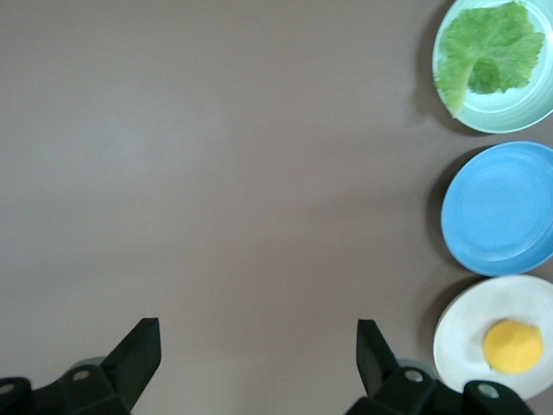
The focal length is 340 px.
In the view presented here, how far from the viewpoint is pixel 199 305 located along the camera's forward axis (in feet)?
1.735

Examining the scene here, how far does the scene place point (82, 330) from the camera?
0.536 m

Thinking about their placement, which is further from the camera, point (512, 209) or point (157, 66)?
point (512, 209)

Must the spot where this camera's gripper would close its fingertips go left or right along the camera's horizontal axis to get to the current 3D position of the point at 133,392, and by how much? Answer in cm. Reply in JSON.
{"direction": "left", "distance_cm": 4.5}

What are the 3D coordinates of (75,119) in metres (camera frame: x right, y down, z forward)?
(-0.286, -0.128, 0.466)

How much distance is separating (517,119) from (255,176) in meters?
0.373

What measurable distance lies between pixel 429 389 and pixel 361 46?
0.455 m

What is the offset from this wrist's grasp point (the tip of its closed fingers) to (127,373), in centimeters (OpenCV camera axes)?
(-4.4, -0.4, -4.4)

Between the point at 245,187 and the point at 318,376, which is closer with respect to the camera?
the point at 245,187

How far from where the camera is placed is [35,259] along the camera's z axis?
0.509 meters

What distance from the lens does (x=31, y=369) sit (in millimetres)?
550

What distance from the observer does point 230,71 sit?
0.456m

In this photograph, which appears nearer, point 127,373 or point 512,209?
point 127,373

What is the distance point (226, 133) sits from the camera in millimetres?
473

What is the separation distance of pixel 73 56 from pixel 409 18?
1.493 feet

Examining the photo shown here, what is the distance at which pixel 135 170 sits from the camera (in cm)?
48.2

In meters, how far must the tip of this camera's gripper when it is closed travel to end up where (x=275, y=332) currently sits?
0.400

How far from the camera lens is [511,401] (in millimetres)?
91

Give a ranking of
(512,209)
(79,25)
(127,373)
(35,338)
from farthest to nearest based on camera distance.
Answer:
(35,338), (512,209), (79,25), (127,373)

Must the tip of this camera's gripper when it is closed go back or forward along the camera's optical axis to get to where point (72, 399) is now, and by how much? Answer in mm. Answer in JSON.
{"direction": "back", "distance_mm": 72}

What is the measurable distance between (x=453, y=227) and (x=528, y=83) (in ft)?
0.710

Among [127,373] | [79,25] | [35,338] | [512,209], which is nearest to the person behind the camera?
[127,373]

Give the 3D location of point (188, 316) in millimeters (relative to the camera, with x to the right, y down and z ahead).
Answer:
(-144, 167, 532)

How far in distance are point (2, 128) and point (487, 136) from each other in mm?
691

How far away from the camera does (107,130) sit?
46.9cm

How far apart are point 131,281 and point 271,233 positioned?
23.1 centimetres

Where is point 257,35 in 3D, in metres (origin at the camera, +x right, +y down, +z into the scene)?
(-0.030, -0.236, 0.447)
